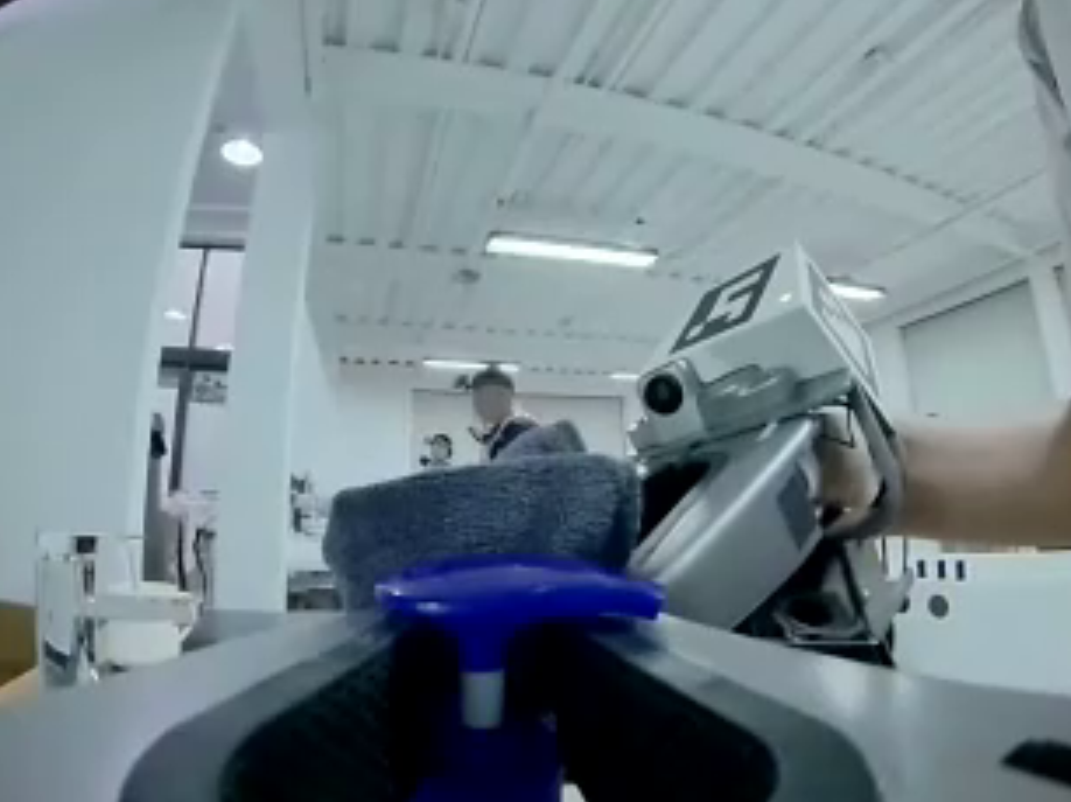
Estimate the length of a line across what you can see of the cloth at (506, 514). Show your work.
Actual span ≈ 7.2 cm
Edge pixels: (322, 544), (640, 494)
Apparent span = sqrt((640 - 322)^2 + (544 - 494)^2) = 322 px
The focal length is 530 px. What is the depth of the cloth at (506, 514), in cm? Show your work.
Distance from the camera = focal length * actual span / apparent span = 530 * 7.2 / 322 = 11.9 cm
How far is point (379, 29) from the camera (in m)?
2.009
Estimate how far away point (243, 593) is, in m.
1.744
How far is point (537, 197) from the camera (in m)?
3.387
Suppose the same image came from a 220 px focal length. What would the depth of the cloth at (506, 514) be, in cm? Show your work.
Distance from the camera = focal length * actual span / apparent span = 220 * 7.2 / 322 = 4.9 cm
